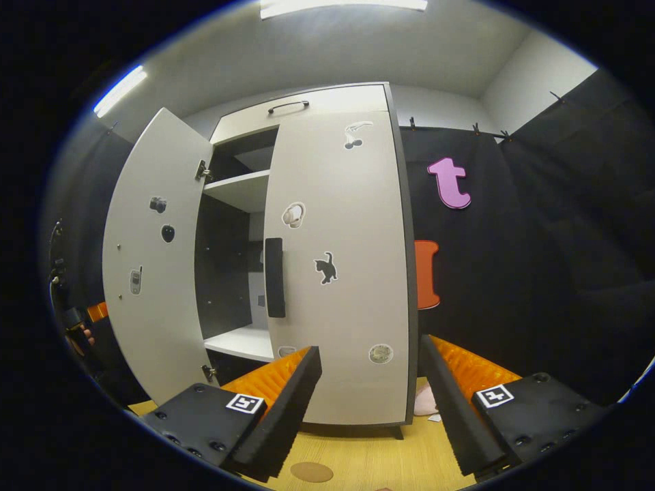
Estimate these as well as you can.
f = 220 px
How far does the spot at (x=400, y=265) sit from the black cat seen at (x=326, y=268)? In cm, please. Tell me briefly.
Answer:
Around 12.0 centimeters, point to point.
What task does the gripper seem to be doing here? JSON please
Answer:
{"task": "opening or closing a cabinet door"}
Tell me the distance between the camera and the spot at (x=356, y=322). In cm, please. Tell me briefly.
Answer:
33.3 centimeters or so.
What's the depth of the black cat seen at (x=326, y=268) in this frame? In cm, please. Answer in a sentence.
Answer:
The camera is 35.6 centimeters from the black cat seen at (x=326, y=268).
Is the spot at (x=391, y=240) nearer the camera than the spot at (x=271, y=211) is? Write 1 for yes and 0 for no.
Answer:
1
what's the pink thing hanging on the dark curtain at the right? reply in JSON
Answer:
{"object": "letter t"}
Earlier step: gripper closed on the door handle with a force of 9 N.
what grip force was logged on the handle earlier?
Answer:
The logged grip force was 9 N.
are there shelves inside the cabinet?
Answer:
Yes, there are shelves inside.
